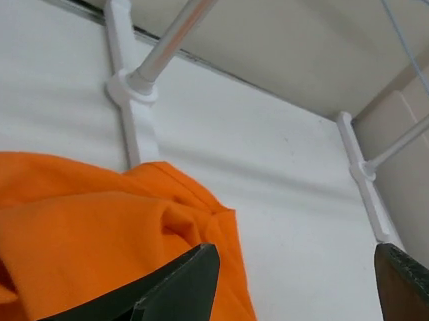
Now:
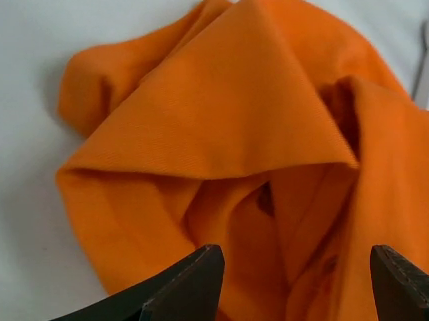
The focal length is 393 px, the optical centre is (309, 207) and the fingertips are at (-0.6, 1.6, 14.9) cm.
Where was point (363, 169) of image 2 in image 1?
[22, 297]
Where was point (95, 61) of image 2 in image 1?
out of view
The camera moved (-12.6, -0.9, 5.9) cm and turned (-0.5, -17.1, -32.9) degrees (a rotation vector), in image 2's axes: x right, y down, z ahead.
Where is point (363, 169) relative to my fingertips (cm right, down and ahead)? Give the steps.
Match in image 1: (22, 297)
Lens distortion: small
Without the rotation = (22, 297) rotated by (0.5, 17.1, 32.9) degrees = (168, 166)
Shift in x = 168 − 363 = -195 px
Pixels from centre = 168 − 309 = -141 px
Depth = (focal length × move right − pixels from centre × move ahead) / shift = (393 × (-12.6) − (-141) × 5.9) / (-195) = (-4951.8 − (-831.9)) / (-195) = -4119.9 / (-195) = 21.1 cm
Right of the camera = (x − centre x) × depth / focal length = (363 − 309) × 21.1 / 393 = 2.9 cm
Down from the camera = (y − centre y) × depth / focal length = (169 − 207) × 21.1 / 393 = -2.0 cm
From the fingertips = (right, down, depth) − fingertips = (2.9, -2.0, 21.1) − (-0.6, 1.6, 14.9) = (3.5, -3.6, 6.2) cm
Between the fingers? no
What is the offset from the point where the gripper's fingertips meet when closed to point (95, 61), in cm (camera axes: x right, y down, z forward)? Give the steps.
Match in image 1: out of view, so can't triangulate
Estimated depth ≈ 20.4 cm
Right of the camera ≈ -11.3 cm
Down from the camera ≈ -7.7 cm
From the fingertips = (right, down, depth) − fingertips = (-11.3, -7.7, 20.4) − (-0.6, 1.6, 14.9) = (-10.7, -9.3, 5.5) cm
Between the fingers? no
